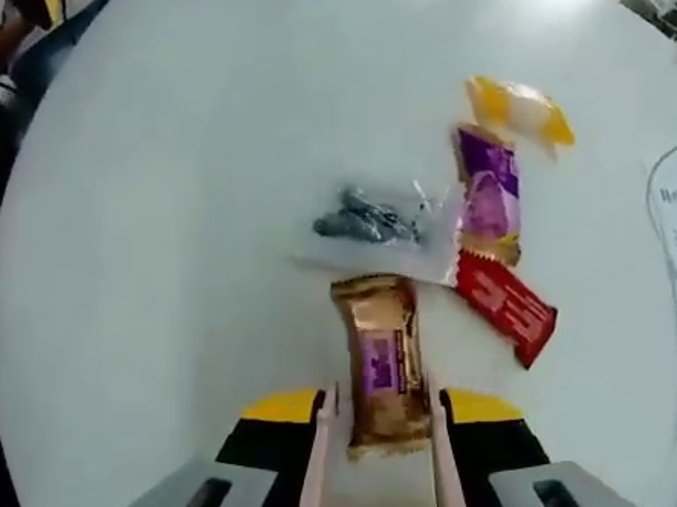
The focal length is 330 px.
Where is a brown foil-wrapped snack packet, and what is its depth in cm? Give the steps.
Position in the image: (375, 304)
Opposite edges: (352, 367), (419, 360)
Span in the image = sqrt((419 - 352)**2 + (367 - 360)**2) = 67 px
Physical span ~ 2.8 cm
Distance = focal length * physical span / span in the image = 330 * 2.8 / 67 = 13.8 cm
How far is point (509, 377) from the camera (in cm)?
15.2
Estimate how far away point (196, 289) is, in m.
0.141
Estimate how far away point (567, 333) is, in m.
0.165
